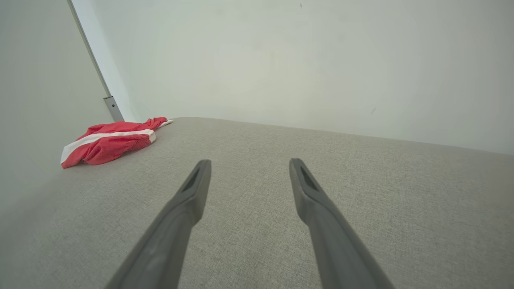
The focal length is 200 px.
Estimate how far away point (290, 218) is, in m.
0.21
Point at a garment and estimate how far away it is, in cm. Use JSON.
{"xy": [108, 142], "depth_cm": 37.2}
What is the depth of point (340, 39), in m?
0.46
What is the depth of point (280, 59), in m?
0.55
